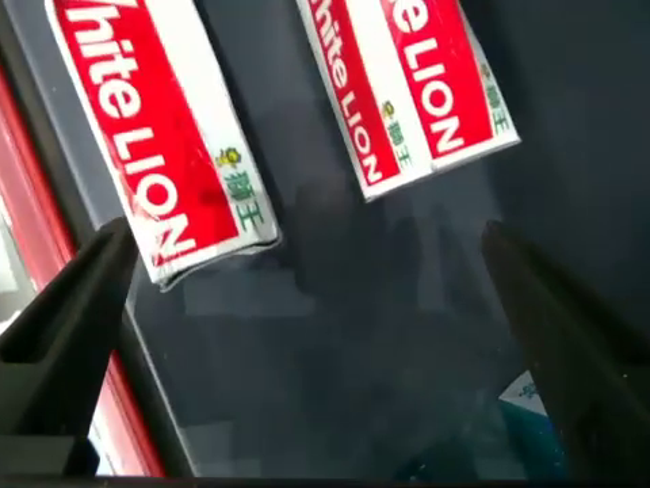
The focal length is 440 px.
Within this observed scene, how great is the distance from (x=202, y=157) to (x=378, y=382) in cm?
12.3

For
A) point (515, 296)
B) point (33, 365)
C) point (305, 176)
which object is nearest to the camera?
point (33, 365)

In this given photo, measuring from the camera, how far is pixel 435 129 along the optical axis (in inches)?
5.44

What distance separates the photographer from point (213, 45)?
0.165 meters

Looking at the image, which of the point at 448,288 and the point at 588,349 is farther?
the point at 448,288

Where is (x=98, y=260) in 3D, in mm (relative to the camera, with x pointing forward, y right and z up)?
(96, -52, -4)

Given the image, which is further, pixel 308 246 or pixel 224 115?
pixel 308 246

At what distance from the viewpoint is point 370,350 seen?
18.7cm

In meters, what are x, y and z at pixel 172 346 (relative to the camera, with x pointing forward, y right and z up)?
(0.158, -0.057, -0.038)

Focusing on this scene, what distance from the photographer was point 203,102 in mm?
114

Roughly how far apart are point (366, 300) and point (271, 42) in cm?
11.0

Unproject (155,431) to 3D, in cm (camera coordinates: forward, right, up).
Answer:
(15.5, -6.2, -6.8)

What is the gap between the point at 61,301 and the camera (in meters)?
0.084

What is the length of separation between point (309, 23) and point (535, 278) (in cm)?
12.6

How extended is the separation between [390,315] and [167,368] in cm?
9.2

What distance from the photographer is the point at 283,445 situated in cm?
17.4

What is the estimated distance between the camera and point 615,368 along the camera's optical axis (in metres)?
0.080

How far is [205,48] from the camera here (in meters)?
0.117

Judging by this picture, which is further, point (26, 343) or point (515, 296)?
point (515, 296)

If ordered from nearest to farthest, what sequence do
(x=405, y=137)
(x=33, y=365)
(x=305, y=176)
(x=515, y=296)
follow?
(x=33, y=365) < (x=515, y=296) < (x=405, y=137) < (x=305, y=176)

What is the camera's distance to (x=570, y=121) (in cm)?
22.2

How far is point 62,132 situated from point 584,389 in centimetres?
15.4

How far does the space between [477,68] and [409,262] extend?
0.081 m
